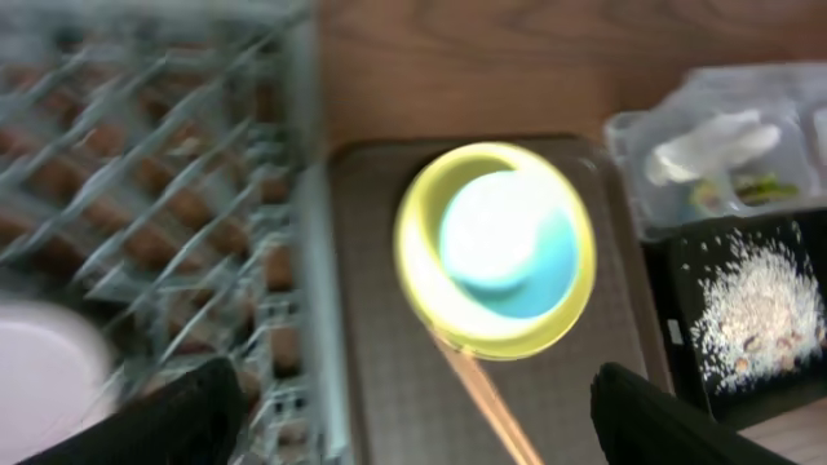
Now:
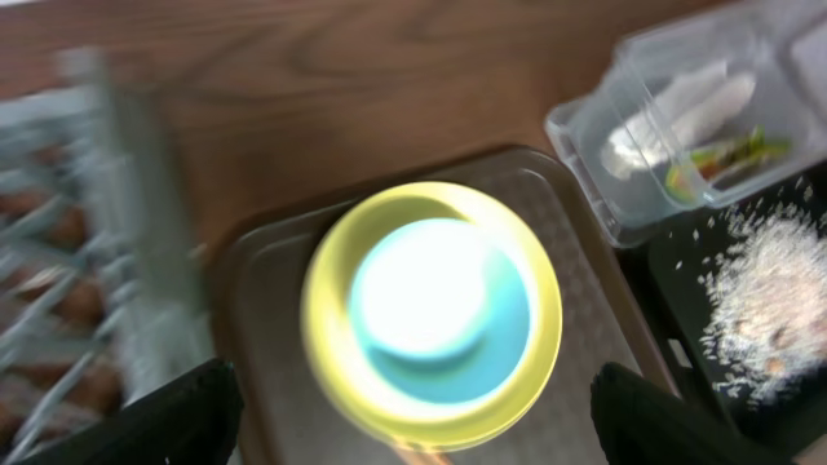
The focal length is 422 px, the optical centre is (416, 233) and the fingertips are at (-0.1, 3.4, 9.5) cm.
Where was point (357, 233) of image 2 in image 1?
[452, 171]
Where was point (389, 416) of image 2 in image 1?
[448, 316]
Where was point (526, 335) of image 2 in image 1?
[566, 285]
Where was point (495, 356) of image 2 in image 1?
[533, 298]
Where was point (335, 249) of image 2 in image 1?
[432, 180]
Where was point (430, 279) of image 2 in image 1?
[496, 225]
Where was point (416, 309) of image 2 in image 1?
[481, 246]
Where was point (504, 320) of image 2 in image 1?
[546, 272]
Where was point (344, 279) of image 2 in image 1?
[436, 207]
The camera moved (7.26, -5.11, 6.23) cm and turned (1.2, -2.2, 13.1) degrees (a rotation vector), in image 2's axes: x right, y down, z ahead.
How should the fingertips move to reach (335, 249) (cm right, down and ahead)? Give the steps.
Same point in image 1: (432, 180)
Lens distortion: small
Without the rotation = (432, 180) rotated by (-1.2, 2.2, -13.1) degrees = (437, 185)
Parallax in x = 437 - 335 = 102 px
Pixels from centre = 437 - 416 = 21 px
Depth = (focal length · move right - pixels from centre · move ahead) / parallax = (422 · 7.26 - 21 · 6.23) / 102 = (3063.72 - 130.83) / 102 = 2932.89 / 102 = 28.8 cm
Right of the camera = (x - centre x) · depth / focal length = (335 - 416) · 28.8 / 422 = -5.5 cm
Down from the camera = (y - centre y) · depth / focal length = (249 - 233) · 28.8 / 422 = 1.1 cm
Offset = (right, down, depth) - fingertips = (-5.5, 1.1, 28.8) - (-0.1, 3.4, 9.5) = (-5.4, -2.3, 19.3) cm
Would closing now pinch that exact spot? no
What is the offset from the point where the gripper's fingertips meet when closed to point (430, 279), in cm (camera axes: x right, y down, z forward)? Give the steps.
Same point in image 1: (496, 225)
Lens distortion: small
Without the rotation = (496, 225) rotated by (-1.2, 2.2, -13.1) degrees = (510, 214)
Parallax in x = 510 - 430 = 80 px
Pixels from centre = 510 - 416 = 94 px
Depth = (focal length · move right - pixels from centre · move ahead) / parallax = (422 · 7.26 - 94 · 6.23) / 80 = (3063.72 - 585.62) / 80 = 2478.1 / 80 = 31.0 cm
Right of the camera = (x - centre x) · depth / focal length = (430 - 416) · 31.0 / 422 = 1.0 cm
Down from the camera = (y - centre y) · depth / focal length = (279 - 233) · 31.0 / 422 = 3.4 cm
Offset = (right, down, depth) - fingertips = (1.0, 3.4, 31.0) - (-0.1, 3.4, 9.5) = (1.1, 0.0, 21.5) cm
Would closing now pinch that exact spot? no
